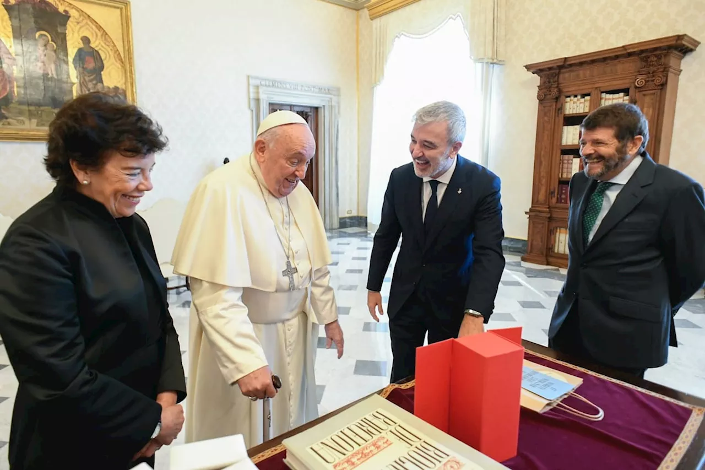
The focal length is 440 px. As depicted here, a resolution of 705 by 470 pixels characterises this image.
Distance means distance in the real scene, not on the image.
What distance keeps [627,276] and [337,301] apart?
11.0 feet

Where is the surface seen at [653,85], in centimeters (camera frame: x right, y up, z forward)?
(324, 161, 473)

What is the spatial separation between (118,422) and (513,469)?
3.00 ft

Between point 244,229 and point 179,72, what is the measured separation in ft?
20.3

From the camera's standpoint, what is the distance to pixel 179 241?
153 centimetres

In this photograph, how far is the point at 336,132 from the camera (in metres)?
8.82

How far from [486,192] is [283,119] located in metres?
0.88

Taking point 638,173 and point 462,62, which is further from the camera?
point 462,62

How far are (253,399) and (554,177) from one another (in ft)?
17.9

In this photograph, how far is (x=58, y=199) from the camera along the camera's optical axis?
1046mm

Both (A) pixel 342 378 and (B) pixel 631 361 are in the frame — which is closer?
(B) pixel 631 361

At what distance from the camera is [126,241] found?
1178mm

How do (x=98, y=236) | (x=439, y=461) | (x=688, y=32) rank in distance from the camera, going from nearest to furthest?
(x=439, y=461)
(x=98, y=236)
(x=688, y=32)

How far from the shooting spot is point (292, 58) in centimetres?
799

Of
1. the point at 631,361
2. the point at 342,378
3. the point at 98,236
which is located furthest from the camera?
the point at 342,378

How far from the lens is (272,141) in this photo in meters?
1.51

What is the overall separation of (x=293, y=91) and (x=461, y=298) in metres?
6.97

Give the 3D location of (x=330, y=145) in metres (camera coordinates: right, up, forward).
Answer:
(-0.45, 1.80, 8.80)

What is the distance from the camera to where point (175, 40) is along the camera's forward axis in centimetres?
664

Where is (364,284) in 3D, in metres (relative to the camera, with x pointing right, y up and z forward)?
(0.15, -0.60, 5.41)

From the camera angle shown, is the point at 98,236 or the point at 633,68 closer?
the point at 98,236

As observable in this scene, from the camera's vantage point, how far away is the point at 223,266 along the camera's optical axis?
1.42m

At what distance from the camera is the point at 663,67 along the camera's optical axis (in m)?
4.64
